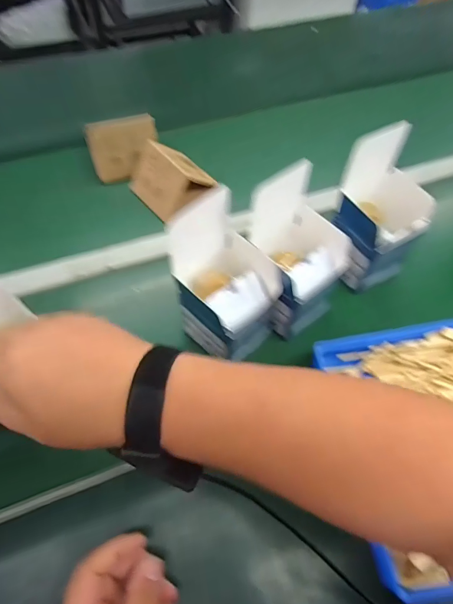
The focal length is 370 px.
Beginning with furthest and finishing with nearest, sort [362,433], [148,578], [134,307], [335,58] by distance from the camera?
[335,58] > [134,307] > [148,578] > [362,433]

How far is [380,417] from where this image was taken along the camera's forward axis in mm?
214

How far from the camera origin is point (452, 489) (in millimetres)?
196

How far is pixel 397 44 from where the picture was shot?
3.140 feet

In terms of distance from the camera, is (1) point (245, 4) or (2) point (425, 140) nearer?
(2) point (425, 140)

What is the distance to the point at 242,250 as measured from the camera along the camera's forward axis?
415mm

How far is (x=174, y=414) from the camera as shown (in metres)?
0.225

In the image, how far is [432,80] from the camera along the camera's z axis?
0.994 metres

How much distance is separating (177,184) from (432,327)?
384 mm

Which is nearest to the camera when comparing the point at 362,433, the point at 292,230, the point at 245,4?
the point at 362,433

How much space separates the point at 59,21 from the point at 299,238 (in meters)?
2.212

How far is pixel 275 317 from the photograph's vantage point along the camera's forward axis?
445 millimetres

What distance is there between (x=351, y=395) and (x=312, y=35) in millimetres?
1010

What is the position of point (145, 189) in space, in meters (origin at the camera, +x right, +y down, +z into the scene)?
(-0.125, -0.173, 0.575)

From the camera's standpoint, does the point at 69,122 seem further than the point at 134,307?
Yes

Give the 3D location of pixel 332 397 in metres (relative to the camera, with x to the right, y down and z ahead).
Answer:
(0.064, 0.057, 0.224)

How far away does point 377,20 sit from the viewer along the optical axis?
3.058 ft

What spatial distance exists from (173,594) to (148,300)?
367mm

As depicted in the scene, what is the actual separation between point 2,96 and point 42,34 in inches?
50.41

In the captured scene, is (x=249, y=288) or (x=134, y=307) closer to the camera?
(x=249, y=288)

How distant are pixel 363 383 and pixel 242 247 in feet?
0.733

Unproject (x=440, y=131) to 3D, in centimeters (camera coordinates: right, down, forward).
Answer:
(62.0, -49.5, 108.1)

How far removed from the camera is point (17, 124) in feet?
3.594
